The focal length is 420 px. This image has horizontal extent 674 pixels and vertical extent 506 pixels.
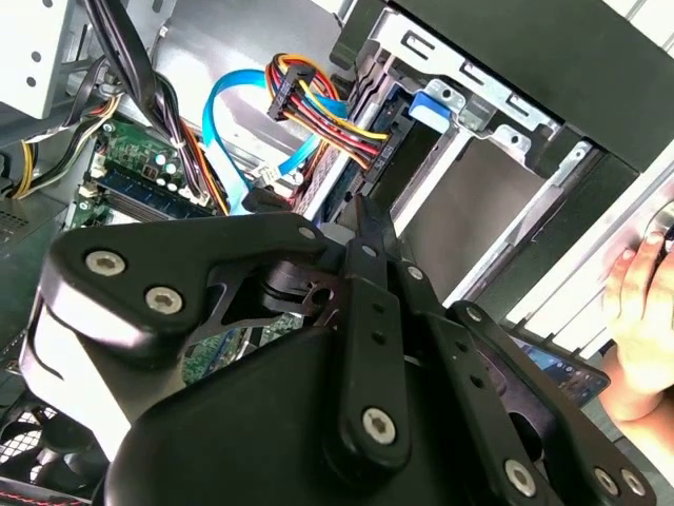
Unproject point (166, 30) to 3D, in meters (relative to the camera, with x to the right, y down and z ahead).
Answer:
(-0.119, -0.156, 0.292)

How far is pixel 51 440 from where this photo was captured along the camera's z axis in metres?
0.324

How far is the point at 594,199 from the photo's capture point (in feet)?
0.560

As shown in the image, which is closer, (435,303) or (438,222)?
(435,303)

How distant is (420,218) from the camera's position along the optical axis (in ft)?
1.120

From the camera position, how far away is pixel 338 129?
0.565 feet

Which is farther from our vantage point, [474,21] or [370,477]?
[474,21]

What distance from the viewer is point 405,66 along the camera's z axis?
180 mm

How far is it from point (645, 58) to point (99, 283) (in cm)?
18.4

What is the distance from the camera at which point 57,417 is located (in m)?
0.337

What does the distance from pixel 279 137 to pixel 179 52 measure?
0.093 metres

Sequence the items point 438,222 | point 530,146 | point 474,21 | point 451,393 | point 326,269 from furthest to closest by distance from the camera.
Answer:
point 438,222 → point 530,146 → point 474,21 → point 326,269 → point 451,393

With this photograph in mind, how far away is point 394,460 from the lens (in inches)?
2.39

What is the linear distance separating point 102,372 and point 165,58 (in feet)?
0.985

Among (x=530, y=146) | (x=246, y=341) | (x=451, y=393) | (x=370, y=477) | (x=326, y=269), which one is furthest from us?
(x=246, y=341)

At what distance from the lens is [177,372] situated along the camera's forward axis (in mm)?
72

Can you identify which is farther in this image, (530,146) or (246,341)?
(246,341)

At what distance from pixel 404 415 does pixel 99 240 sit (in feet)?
0.202

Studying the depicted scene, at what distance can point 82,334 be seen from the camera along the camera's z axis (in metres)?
0.068

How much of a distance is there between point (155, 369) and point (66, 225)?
0.357m

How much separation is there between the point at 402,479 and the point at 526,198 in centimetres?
18.0

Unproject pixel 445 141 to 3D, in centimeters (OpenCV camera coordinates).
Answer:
(4.8, -4.8, 18.2)

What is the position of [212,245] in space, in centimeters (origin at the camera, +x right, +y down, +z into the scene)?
(-2.6, -0.1, 8.9)
